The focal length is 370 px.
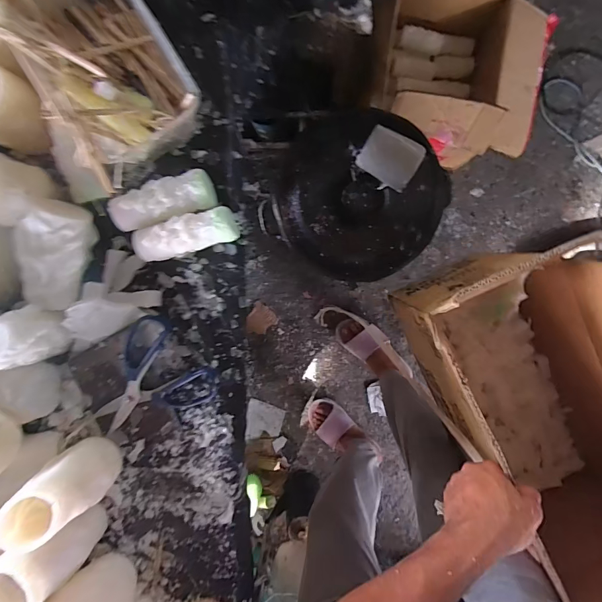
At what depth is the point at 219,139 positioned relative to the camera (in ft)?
1.346

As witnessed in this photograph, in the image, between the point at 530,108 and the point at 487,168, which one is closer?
the point at 530,108

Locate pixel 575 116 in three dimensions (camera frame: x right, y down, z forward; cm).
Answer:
(75.4, -50.7, 101.3)

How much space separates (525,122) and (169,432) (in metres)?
1.001

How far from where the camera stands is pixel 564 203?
3.383 feet

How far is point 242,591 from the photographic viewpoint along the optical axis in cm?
46.3

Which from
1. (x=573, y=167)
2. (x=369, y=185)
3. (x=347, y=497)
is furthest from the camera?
(x=573, y=167)

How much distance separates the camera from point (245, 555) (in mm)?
470

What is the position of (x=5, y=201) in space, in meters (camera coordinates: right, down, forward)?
(-0.276, -0.093, 0.344)

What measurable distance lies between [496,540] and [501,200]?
948 mm

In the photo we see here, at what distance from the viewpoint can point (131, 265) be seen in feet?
1.401

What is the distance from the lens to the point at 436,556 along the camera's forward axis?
357mm

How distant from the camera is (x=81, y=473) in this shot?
0.369 metres

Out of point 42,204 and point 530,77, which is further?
point 530,77

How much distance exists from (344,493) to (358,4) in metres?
0.778

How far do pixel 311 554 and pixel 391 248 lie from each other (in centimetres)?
58.0

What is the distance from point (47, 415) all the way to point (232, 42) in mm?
488

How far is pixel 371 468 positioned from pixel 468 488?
1.755 ft

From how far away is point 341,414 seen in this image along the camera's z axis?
3.566ft

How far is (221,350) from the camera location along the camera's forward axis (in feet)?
1.420

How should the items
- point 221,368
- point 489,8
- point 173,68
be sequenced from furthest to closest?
point 489,8 → point 221,368 → point 173,68

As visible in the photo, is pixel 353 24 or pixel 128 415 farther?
pixel 353 24

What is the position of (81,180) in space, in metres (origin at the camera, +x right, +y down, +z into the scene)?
(-0.237, -0.130, 0.398)
